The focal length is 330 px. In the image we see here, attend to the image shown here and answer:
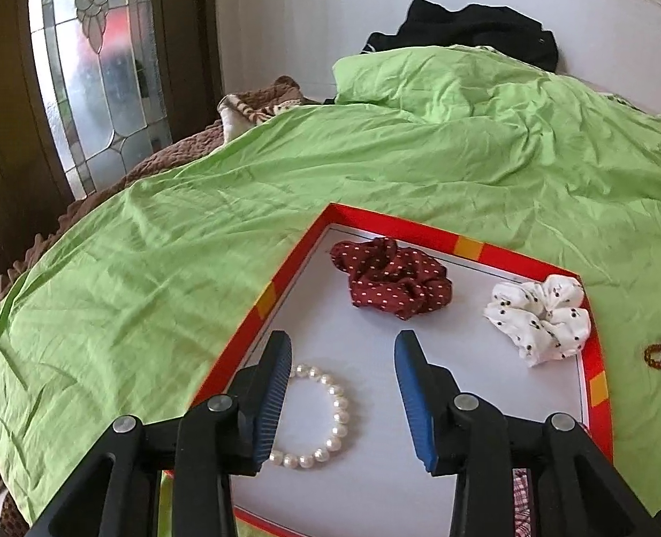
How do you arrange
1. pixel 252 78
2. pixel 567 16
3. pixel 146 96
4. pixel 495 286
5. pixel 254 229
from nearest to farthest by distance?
pixel 495 286 → pixel 254 229 → pixel 567 16 → pixel 146 96 → pixel 252 78

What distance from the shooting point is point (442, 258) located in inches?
11.78

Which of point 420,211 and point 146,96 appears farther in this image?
point 146,96

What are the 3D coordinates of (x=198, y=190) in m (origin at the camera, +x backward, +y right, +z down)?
(-0.382, -0.167, -0.096)

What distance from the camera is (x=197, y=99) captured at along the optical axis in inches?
34.90

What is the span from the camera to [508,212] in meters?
0.38

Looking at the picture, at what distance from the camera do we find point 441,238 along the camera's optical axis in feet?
0.97

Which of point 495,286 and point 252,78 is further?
point 252,78

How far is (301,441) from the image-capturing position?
178 mm

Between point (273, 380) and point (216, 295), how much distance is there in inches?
7.38

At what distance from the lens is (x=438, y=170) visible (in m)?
0.42

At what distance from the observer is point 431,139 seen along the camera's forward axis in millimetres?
427

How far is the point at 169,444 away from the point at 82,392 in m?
0.20

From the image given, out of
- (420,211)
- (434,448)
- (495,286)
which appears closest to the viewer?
(434,448)

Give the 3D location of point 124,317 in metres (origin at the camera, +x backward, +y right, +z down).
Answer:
(-0.231, -0.169, 0.042)

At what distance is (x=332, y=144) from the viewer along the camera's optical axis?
17.95 inches

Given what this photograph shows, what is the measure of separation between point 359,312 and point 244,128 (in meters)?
0.41

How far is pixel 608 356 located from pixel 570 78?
514mm

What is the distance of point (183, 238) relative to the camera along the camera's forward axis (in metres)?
0.31

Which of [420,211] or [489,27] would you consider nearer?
[420,211]

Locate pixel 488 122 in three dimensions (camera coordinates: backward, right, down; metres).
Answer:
(-0.440, 0.249, -0.230)

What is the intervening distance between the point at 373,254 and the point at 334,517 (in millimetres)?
189

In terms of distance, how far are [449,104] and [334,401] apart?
1.662ft
